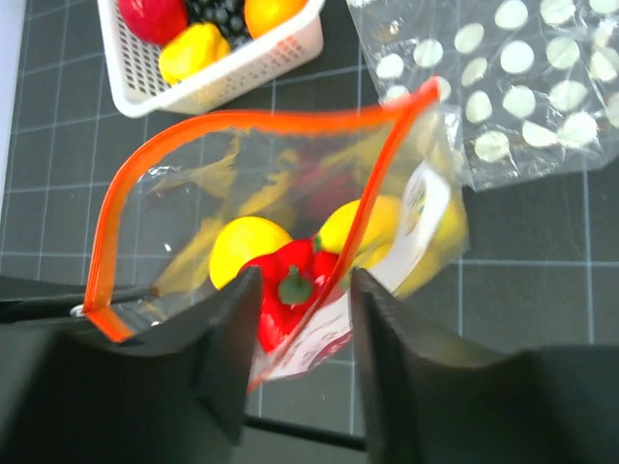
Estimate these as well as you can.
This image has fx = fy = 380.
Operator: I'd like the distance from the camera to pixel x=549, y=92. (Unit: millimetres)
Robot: 338 mm
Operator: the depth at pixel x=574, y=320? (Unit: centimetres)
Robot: 32.2 cm
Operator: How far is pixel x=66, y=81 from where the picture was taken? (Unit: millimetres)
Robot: 626 mm
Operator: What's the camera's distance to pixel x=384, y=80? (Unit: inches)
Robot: 16.1 in
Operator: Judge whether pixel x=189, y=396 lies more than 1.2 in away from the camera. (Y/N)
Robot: Y
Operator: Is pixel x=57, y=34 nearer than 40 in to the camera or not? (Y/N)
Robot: Y
